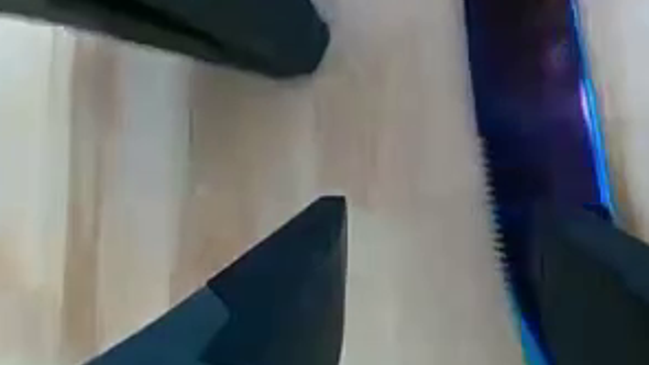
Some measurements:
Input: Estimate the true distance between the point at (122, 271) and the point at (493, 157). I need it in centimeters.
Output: roughly 10.5 centimeters
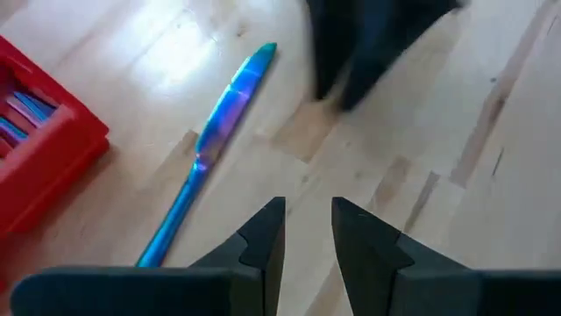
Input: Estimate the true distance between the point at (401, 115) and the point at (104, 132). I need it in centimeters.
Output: roughly 21.2 centimeters
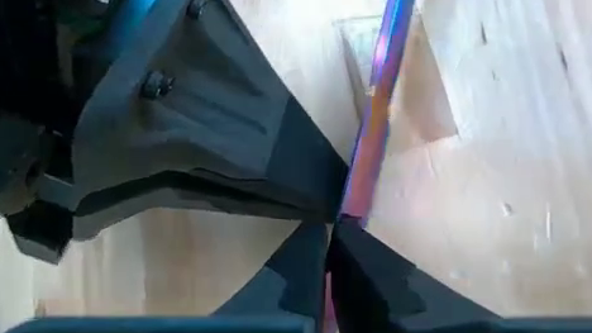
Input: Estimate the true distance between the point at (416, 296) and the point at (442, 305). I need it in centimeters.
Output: roughly 0.4 centimeters
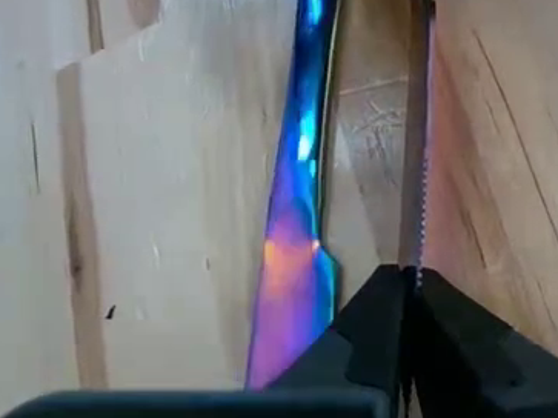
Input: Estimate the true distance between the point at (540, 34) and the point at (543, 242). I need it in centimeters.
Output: roughly 3.8 centimeters
